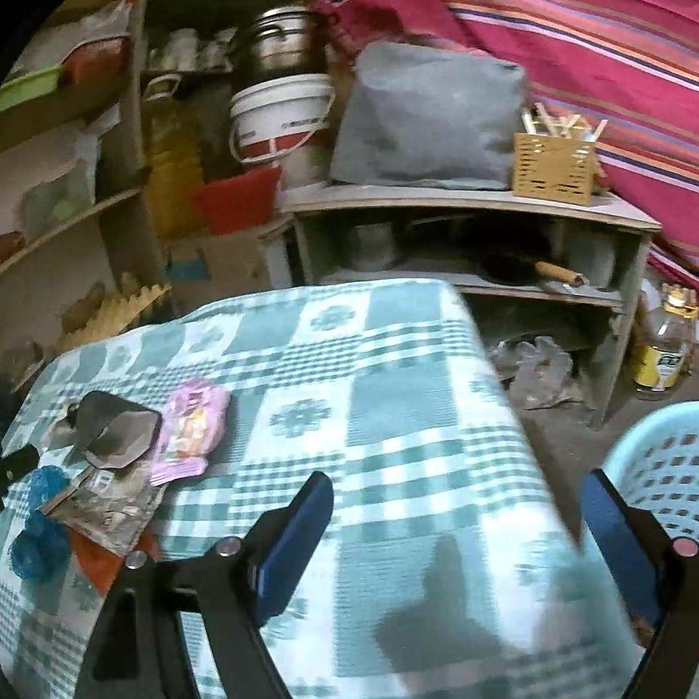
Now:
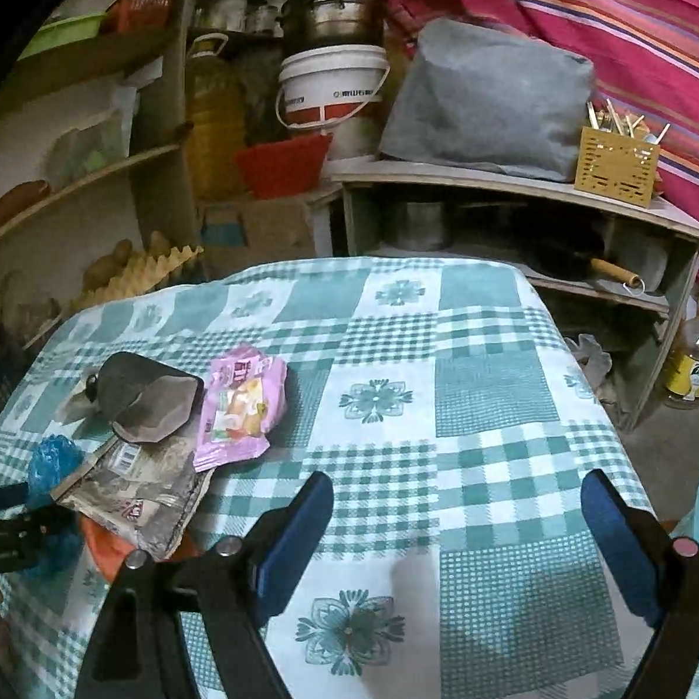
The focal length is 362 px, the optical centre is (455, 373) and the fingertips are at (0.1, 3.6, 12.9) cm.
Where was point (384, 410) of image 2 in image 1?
[306, 426]
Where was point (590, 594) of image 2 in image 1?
[475, 584]
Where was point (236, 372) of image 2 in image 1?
[189, 402]
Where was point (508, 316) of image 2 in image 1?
[425, 331]
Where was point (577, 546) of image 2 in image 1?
[464, 539]
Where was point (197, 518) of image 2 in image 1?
[153, 523]
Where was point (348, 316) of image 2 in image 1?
[284, 344]
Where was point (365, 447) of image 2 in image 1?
[287, 459]
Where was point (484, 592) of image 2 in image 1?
[377, 579]
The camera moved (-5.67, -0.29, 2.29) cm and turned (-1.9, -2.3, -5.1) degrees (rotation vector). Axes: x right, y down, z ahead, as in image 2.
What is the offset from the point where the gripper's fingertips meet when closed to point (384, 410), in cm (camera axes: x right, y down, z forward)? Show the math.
Same point in image 1: (306, 426)
Lens distortion: too large to triangulate
Depth ≈ 23.2 cm
Right of the camera = (x - centre x) · depth / focal length = (384 - 455) · 23.2 / 362 = -4.6 cm
Down from the camera = (y - centre y) · depth / focal length = (410 - 373) · 23.2 / 362 = 2.4 cm
Offset = (right, down, depth) - fingertips = (-4.6, 2.4, 23.2) - (0.1, 3.6, 12.9) = (-4.7, -1.2, 10.3) cm
Is that point where the fingertips would close? no
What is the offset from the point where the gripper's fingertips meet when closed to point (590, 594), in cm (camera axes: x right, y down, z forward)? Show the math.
Same point in image 1: (475, 584)
Lens distortion: too large to triangulate
Depth ≈ 13.8 cm
Right of the camera ≈ 6.3 cm
Down from the camera ≈ 10.4 cm
Offset = (right, down, depth) - fingertips = (6.3, 10.4, 13.8) - (0.1, 3.6, 12.9) = (6.2, 6.8, 0.9) cm
Is that point where the fingertips would close? no
